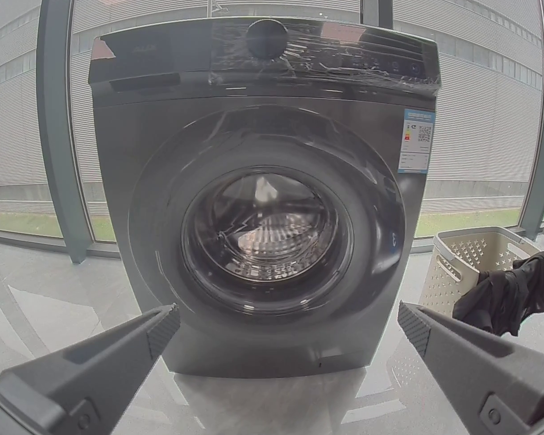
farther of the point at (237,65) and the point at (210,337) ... The point at (210,337).
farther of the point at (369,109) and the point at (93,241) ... The point at (93,241).
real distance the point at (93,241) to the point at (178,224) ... 1167 millimeters.
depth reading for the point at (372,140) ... 331 millimeters.
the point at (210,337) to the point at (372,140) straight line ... 536 millimeters.
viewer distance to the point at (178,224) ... 372 millimeters.
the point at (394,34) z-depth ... 264 millimeters.
